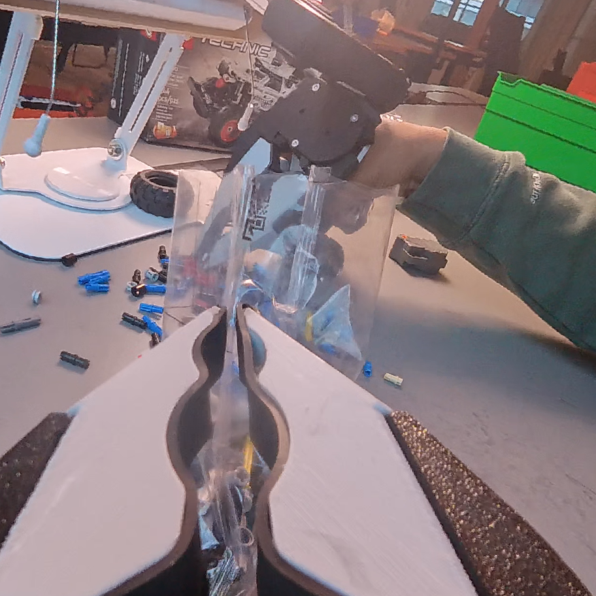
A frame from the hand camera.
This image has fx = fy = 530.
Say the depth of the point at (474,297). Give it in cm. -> 54.5 centimetres
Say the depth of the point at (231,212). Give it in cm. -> 15.9 centimetres
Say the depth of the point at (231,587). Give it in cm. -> 16.9 centimetres
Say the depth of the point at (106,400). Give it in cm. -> 9.5 centimetres
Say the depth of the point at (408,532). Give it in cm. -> 7.3 centimetres
